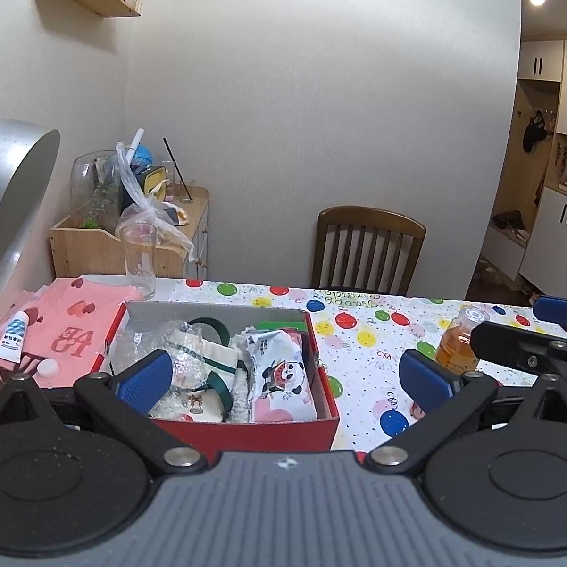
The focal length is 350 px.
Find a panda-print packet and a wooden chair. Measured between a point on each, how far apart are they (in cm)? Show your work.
Panda-print packet: at (278, 371), depth ≈ 39.0 cm
Wooden chair: at (367, 250), depth ≈ 142.7 cm
Difference across the image ≈ 39.1 cm
Depth difference = 142.7 - 39.0 = 103.7 cm
Total distance = √(difference across the image² + depth difference²) = √(39.1² + 103.7²) = 110.8 cm
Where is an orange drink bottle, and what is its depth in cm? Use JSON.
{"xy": [462, 342], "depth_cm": 39.9}
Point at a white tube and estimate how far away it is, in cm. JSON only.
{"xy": [11, 336], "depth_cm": 45.0}
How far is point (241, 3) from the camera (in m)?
0.98
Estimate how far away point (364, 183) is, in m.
1.32
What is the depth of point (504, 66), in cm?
112.3
